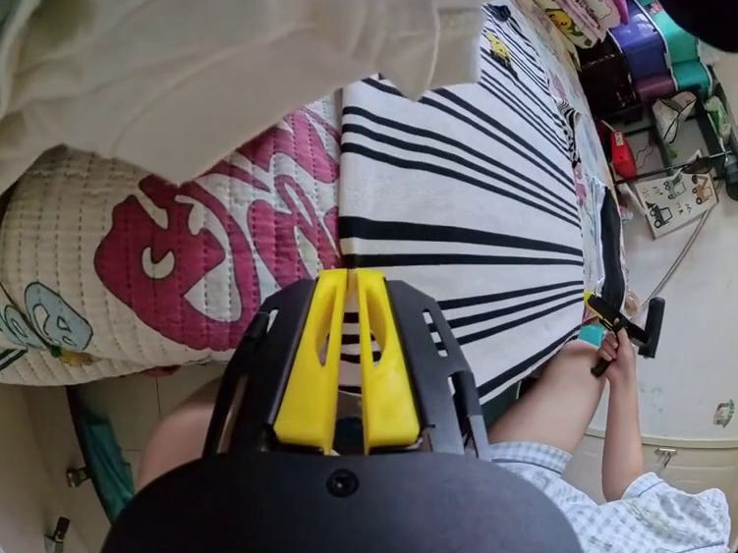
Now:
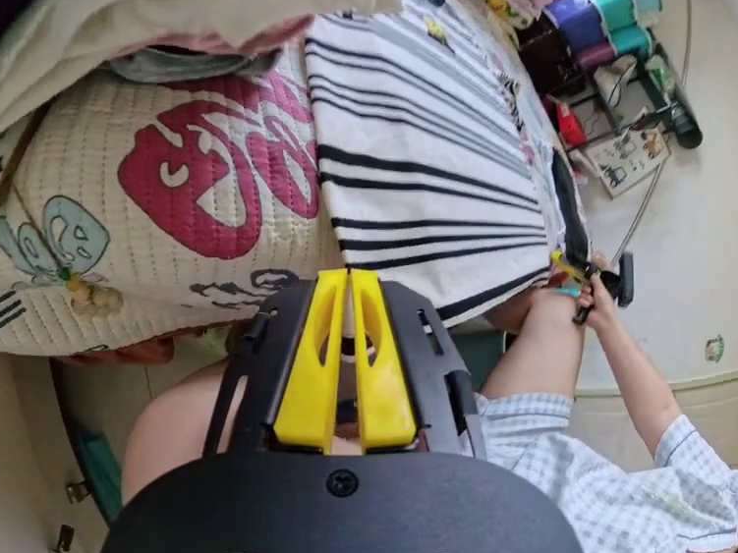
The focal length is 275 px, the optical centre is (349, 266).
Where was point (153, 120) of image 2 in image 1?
[135, 189]
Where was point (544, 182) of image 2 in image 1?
[592, 225]
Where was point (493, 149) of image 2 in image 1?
[544, 194]
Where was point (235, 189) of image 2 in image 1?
[230, 278]
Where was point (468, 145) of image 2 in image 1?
[519, 193]
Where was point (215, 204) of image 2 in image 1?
[206, 298]
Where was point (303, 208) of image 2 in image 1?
hidden
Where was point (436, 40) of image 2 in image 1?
[499, 62]
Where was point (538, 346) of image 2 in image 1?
[552, 404]
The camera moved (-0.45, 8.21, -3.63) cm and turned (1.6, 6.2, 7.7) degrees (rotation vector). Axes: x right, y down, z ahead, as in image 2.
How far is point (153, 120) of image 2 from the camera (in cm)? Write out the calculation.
Same point in image 1: (135, 189)
Lens distortion: too large to triangulate
Depth: about 15.4 cm
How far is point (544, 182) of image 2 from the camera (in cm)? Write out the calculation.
Same point in image 1: (592, 225)
Lens distortion: too large to triangulate
Depth: about 76.9 cm
